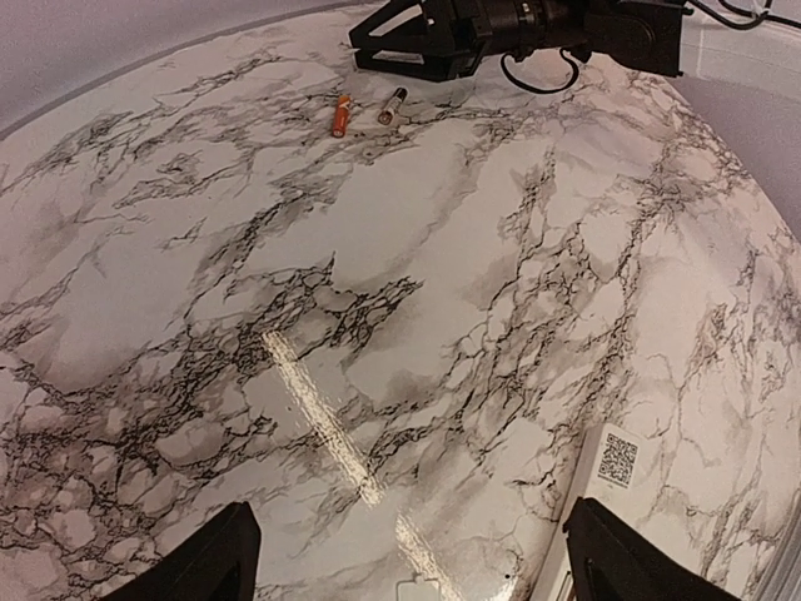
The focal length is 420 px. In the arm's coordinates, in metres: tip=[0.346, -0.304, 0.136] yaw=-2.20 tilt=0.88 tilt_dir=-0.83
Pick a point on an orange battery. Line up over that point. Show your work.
Orange battery: at (343, 107)
Going straight down, the gripper lands at: (358, 509)
Offset right in the picture ≈ -0.026 m
Offset up in the picture ≈ 0.278 m
Picture right, in the arm's axes = (cos(yaw), sin(yaw)) = (cos(-2.20), sin(-2.20)) = (-0.589, -0.808)
Picture up, in the arm's axes = (-sin(yaw), cos(yaw)) = (0.808, -0.589)
Move = offset right × picture right + offset up × picture up = -0.026 × (-0.589, -0.808) + 0.278 × (0.808, -0.589) = (0.240, -0.143) m
New position = tip + move = (0.346, -0.304) + (0.240, -0.143) = (0.586, -0.447) m
Length of the move = √(0.240² + (-0.143)²) = 0.279 m
Lined up before moving (within 0.02 m)? 0.279 ≥ 0.02, so no
